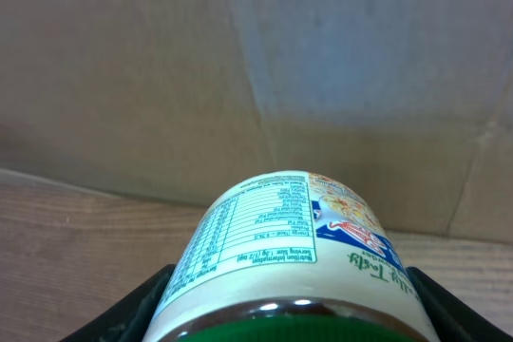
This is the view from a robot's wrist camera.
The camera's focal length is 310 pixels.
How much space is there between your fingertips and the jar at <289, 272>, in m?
~0.034 m
